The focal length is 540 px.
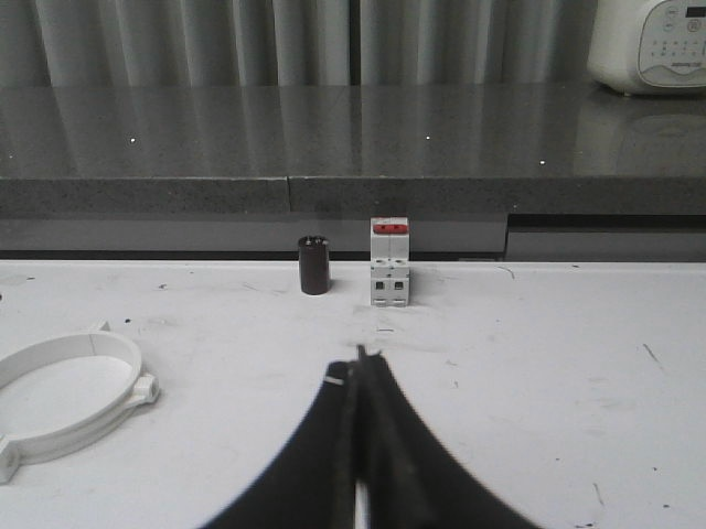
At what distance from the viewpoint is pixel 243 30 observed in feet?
3.63

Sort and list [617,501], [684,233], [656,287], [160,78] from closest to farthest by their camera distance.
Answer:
[617,501] < [656,287] < [684,233] < [160,78]

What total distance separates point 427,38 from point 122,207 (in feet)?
2.44

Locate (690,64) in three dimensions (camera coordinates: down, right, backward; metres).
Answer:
(-0.284, 0.516, -0.830)

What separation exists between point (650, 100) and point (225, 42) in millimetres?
817

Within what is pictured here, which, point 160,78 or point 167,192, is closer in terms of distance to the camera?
point 167,192

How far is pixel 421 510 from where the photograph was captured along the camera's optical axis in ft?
0.21

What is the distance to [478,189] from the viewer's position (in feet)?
1.80

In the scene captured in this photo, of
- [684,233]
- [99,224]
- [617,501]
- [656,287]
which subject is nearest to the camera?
[617,501]

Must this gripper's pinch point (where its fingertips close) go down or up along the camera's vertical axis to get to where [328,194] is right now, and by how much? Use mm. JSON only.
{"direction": "up", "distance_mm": 91}

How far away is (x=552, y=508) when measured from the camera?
306mm

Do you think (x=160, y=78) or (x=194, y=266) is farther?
(x=160, y=78)

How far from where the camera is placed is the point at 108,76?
1237 millimetres

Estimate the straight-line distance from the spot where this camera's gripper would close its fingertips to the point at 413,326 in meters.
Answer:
0.36

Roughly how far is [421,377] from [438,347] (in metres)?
0.04

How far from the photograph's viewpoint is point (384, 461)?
7.6 centimetres

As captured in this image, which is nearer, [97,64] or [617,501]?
[617,501]

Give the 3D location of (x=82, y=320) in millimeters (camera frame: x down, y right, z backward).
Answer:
(63, -245, -502)

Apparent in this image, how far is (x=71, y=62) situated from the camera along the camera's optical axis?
1174mm

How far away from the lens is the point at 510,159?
0.60m

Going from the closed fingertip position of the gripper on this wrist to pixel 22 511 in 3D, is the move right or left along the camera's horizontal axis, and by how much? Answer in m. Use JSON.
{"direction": "left", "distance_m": 0.191}

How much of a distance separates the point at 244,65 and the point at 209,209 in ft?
2.15

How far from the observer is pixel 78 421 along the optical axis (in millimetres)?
353

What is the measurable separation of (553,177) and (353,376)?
487 mm

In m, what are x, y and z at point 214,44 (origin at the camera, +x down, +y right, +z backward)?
(-0.433, -0.282, -1.142)

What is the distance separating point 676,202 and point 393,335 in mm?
316

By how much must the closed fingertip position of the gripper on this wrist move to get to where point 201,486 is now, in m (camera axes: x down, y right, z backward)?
(0.108, -0.091, -0.210)
